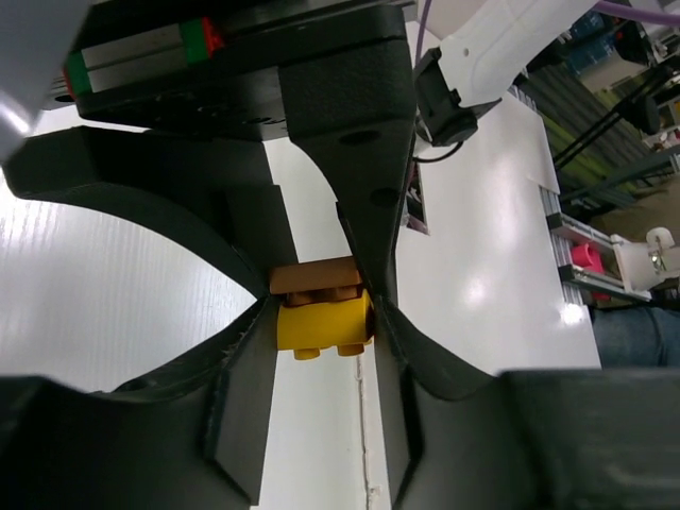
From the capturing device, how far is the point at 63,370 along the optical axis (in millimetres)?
265

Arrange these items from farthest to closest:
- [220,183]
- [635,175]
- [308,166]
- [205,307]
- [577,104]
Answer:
[577,104], [635,175], [308,166], [205,307], [220,183]

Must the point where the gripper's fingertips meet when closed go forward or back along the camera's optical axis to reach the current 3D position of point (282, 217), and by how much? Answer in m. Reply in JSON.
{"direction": "forward", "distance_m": 0.021}

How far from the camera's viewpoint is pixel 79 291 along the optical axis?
0.927 feet

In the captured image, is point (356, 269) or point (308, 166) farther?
point (308, 166)

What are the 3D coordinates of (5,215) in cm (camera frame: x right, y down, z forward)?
(-22.1, -2.6, 26.9)

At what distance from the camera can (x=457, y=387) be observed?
0.234 feet

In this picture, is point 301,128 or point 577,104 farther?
point 577,104

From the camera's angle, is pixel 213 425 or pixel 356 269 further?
pixel 356 269

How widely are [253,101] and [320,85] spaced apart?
1.16 inches

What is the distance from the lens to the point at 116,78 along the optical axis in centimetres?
7.4

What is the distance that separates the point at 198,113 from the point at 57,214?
0.835 feet

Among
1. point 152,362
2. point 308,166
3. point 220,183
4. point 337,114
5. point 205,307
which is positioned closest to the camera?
point 337,114

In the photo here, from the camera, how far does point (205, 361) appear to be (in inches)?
3.46

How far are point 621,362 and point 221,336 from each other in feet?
3.35

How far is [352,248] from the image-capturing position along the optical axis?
0.432ft

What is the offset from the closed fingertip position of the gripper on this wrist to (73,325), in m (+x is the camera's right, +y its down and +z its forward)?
(-0.173, 0.028, 0.126)

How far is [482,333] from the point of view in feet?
1.87

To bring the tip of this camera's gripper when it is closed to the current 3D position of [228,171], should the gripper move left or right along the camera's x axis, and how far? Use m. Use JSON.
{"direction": "left", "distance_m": 0.030}

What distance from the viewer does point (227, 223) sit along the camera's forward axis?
0.12 metres

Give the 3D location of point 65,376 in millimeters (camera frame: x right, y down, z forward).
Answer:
(-179, 78, 264)

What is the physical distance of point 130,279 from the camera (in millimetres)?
306

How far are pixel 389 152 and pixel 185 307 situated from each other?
0.918 ft

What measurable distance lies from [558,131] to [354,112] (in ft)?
12.63

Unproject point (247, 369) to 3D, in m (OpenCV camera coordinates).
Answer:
(-0.023, 0.027, 0.097)

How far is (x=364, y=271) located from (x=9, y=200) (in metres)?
0.27

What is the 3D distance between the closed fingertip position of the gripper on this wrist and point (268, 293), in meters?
0.02
